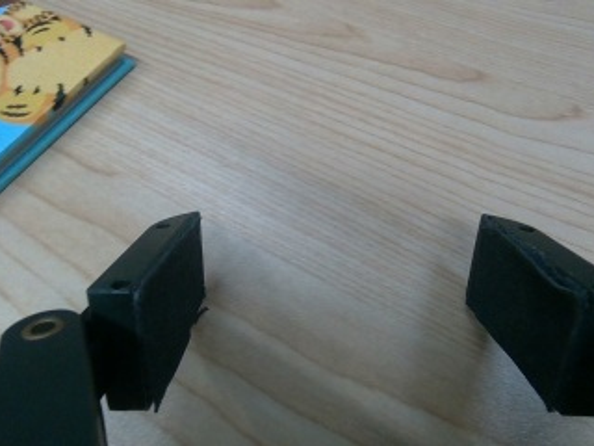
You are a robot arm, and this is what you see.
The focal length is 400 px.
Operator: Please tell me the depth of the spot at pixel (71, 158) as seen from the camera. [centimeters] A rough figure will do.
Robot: 13 cm.
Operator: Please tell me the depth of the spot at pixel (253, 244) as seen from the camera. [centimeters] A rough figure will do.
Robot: 11 cm.
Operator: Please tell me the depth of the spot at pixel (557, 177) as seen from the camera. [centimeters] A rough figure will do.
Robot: 12 cm.
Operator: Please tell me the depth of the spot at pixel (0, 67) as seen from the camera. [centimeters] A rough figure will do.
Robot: 13 cm.
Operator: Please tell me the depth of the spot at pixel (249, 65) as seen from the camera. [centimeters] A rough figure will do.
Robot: 14 cm.
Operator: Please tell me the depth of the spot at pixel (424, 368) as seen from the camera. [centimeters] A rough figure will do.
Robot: 10 cm.
